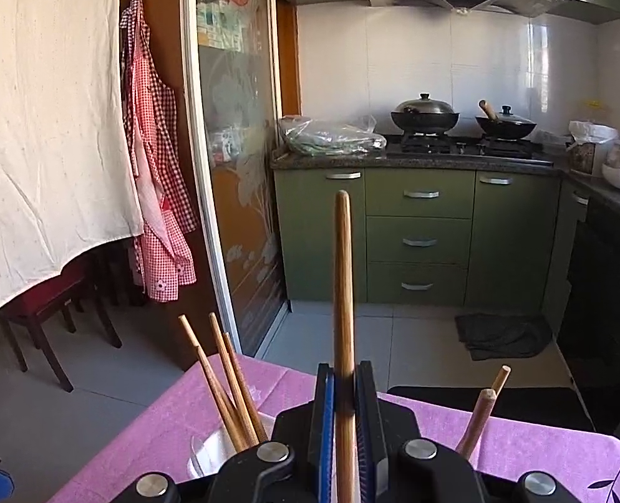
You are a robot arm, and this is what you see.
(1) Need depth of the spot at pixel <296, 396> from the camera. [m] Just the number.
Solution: 0.451
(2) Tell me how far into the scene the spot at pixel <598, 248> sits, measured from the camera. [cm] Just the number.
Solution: 103.0
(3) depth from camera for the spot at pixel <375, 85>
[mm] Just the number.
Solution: 1931
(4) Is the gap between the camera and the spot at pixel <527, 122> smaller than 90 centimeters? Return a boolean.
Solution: false
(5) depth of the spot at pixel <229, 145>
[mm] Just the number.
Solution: 1333
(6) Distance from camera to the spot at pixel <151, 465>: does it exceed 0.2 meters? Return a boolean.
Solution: true
